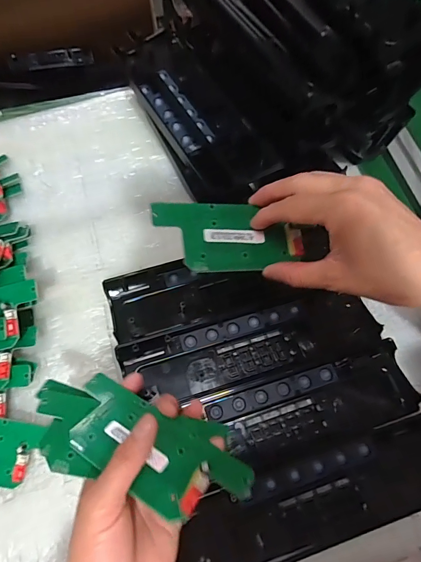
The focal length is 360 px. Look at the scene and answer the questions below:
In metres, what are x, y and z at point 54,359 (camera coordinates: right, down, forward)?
(-0.151, 0.076, 0.350)

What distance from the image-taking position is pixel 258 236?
28.6 cm

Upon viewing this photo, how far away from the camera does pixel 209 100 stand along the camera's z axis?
420 mm

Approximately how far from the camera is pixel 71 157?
1.462 ft

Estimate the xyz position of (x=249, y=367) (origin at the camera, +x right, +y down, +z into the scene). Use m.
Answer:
(0.037, 0.082, 0.345)

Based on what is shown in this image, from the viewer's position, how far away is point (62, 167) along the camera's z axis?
1.436 feet

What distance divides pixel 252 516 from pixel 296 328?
168mm

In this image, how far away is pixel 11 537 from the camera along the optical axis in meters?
0.29

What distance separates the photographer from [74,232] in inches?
15.90

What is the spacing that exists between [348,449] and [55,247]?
35.3 centimetres

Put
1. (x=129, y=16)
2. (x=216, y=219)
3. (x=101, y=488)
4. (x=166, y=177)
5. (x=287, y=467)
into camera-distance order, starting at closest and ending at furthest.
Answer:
1. (x=101, y=488)
2. (x=216, y=219)
3. (x=287, y=467)
4. (x=166, y=177)
5. (x=129, y=16)

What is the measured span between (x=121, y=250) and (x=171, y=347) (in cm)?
12.3

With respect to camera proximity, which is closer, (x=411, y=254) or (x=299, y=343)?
(x=411, y=254)

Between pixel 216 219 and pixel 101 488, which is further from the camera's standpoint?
pixel 216 219

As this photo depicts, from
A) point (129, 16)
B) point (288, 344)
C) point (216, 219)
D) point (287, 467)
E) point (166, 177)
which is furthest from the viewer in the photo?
point (129, 16)

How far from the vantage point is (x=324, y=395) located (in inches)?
13.36

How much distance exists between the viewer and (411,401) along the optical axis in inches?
13.22

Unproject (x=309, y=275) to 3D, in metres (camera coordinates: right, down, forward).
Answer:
(0.069, -0.004, 0.254)

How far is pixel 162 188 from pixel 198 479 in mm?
312

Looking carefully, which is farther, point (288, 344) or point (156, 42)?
point (156, 42)

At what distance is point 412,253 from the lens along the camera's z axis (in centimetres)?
21.5

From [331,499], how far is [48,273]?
344 mm

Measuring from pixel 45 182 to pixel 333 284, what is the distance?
0.35m
